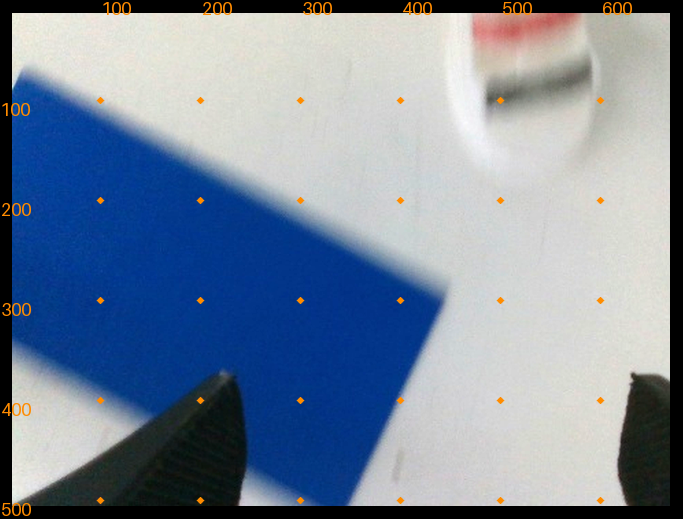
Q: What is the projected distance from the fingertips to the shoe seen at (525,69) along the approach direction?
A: 129 millimetres.
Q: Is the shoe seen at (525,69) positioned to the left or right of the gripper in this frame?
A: Right.
